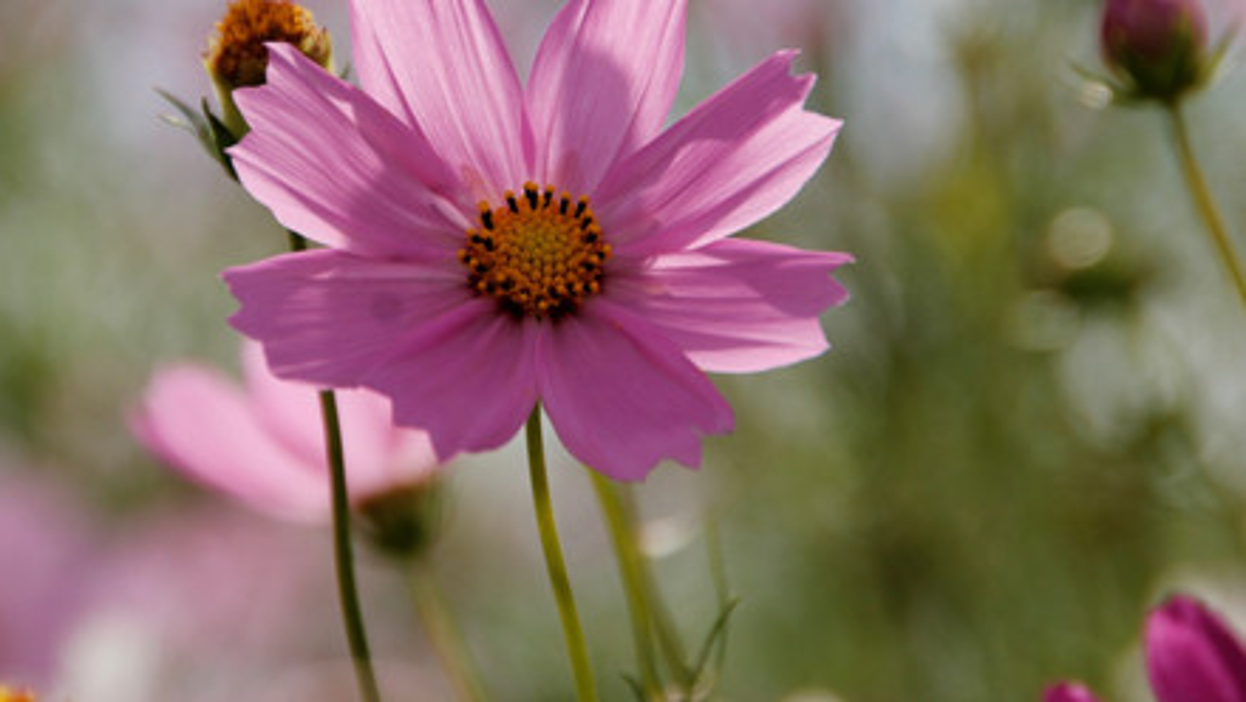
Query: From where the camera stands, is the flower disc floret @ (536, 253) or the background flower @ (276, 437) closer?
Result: The flower disc floret is closer to the camera.
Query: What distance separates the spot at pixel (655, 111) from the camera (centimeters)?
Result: Looks like 30.0 cm.
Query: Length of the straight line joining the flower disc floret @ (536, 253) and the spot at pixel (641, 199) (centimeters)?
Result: The distance is about 1.5 cm.
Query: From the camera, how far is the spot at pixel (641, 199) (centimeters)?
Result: I'd say 29.7 cm.
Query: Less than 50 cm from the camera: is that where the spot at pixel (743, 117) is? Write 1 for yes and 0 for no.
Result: 1
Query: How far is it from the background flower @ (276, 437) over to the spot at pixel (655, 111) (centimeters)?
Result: Close to 8.4 cm.
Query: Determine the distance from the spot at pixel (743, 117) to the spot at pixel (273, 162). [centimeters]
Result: About 5.5 cm, straight-line.
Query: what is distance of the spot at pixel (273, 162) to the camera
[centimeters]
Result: It's 27.5 cm away.
